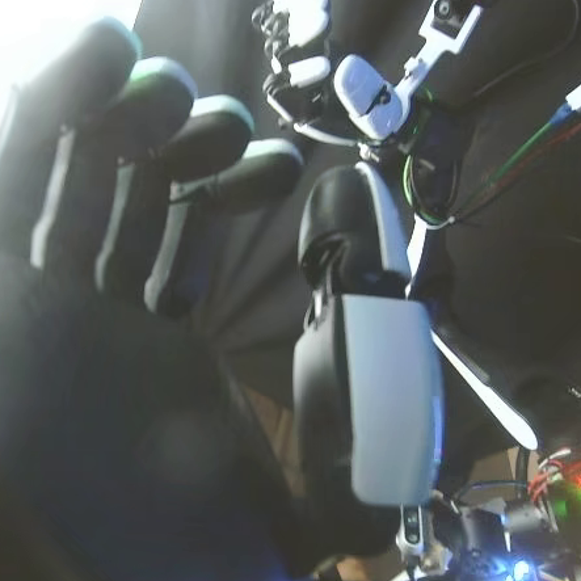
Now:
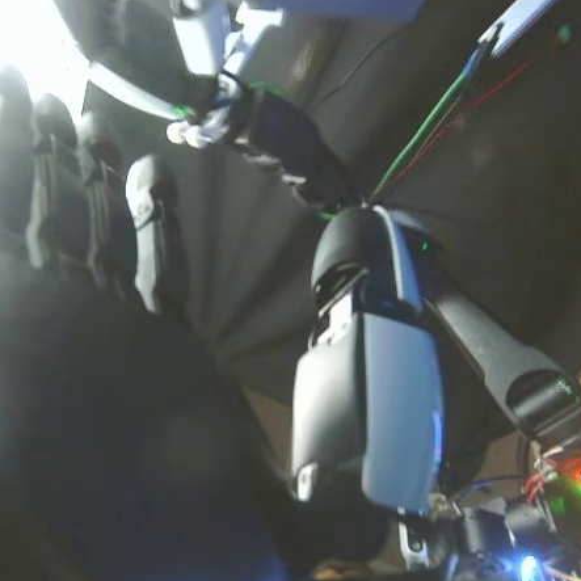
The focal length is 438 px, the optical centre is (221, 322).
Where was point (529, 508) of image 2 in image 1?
[530, 508]
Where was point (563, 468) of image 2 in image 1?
[568, 472]
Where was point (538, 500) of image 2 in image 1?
[541, 500]
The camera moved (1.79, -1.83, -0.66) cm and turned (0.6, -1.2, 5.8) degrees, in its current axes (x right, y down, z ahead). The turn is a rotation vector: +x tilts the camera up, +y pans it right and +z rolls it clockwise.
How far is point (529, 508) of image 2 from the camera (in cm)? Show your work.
Match in image 1: (530, 508)
Lens distortion: too large to triangulate
Estimated depth ~ 28.2 cm
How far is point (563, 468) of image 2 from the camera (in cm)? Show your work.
Match in image 1: (568, 472)
Lens distortion: too large to triangulate
Estimated depth ~ 27.0 cm
